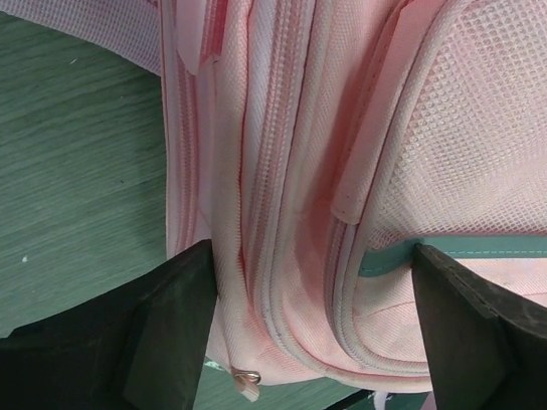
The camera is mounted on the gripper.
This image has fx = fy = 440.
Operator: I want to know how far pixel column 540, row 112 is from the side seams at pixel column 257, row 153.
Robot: Roughly 86 mm
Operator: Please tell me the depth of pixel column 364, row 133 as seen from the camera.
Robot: Roughly 114 mm
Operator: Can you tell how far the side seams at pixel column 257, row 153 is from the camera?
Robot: Roughly 115 mm
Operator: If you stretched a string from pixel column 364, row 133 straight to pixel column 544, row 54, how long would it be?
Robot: Roughly 56 mm
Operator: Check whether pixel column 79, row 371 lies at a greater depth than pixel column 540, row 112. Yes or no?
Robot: No
